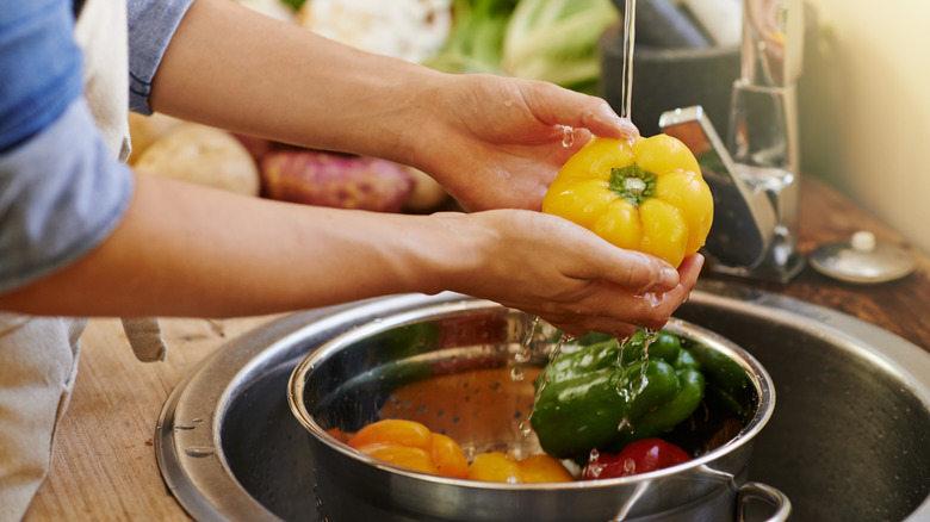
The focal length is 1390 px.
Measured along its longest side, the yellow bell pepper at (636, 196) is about 8.3 centimeters.
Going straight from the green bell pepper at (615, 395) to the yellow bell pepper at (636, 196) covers 10.7 centimeters.
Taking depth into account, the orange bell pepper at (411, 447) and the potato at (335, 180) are 35.7 centimeters apart.
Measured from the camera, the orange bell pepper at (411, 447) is 73.6 centimeters away.
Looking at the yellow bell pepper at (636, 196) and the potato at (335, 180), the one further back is the potato.
